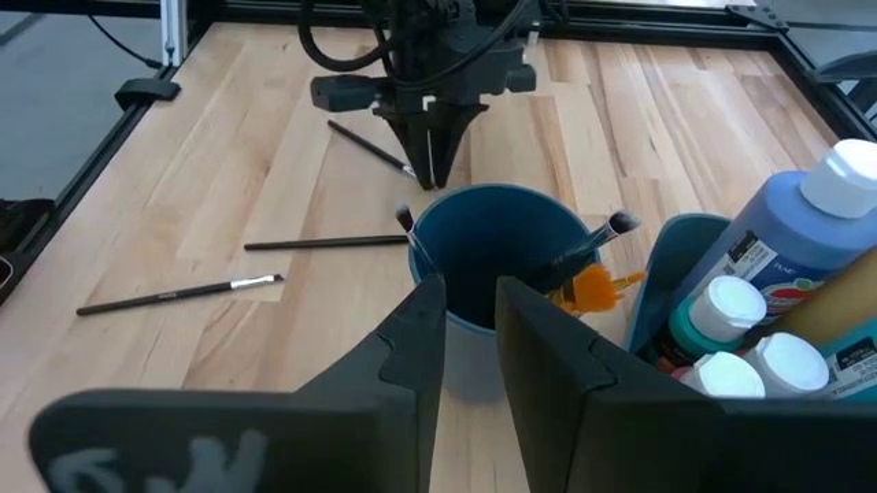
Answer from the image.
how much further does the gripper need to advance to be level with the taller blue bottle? 8.8 centimetres
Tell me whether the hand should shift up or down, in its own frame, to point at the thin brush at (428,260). Down
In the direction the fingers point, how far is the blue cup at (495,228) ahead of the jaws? 12.6 centimetres
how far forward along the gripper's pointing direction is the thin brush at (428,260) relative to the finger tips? 10.0 centimetres
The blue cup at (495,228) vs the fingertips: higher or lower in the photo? Higher
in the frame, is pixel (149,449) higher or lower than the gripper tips Lower
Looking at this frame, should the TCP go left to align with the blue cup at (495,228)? No
